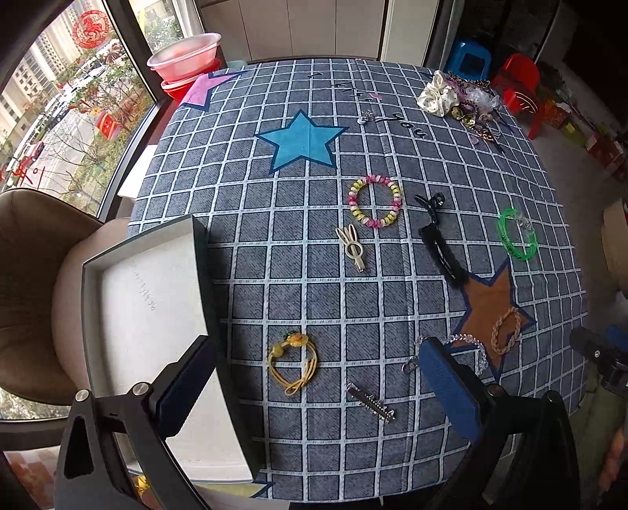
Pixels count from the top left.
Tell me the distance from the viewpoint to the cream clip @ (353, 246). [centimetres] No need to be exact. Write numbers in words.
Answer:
twenty-six centimetres
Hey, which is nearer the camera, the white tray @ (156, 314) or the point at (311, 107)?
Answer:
the white tray @ (156, 314)
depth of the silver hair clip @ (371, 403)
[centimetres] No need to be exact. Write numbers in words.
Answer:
twenty-one centimetres
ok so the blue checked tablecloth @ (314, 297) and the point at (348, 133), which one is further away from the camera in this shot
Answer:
the point at (348, 133)
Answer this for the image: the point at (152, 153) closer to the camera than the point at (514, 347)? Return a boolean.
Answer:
false
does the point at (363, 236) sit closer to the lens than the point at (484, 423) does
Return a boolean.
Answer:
false
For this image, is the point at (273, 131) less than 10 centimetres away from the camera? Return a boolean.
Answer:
false
